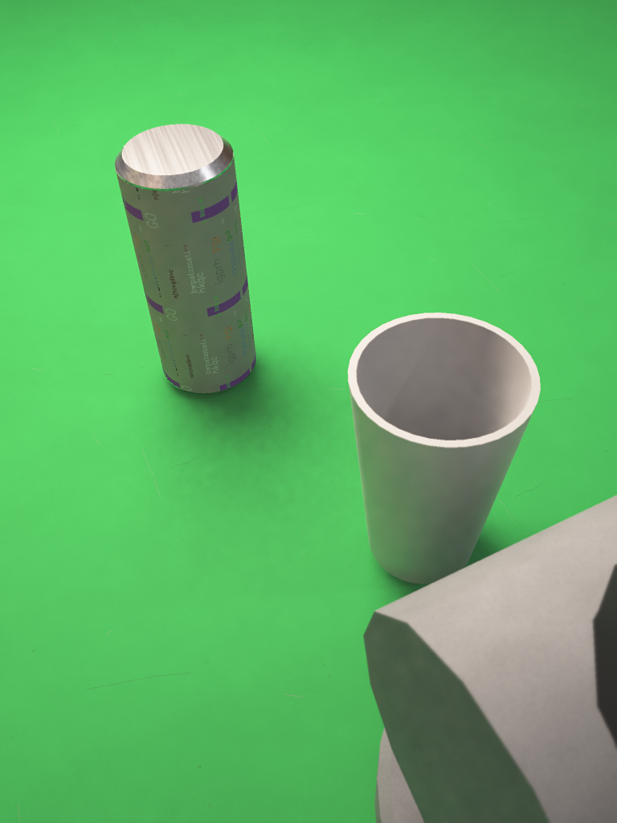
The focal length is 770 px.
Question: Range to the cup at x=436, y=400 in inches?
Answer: 12.9

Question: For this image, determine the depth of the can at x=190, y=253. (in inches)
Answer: 13.8

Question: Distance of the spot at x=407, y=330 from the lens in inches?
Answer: 11.9

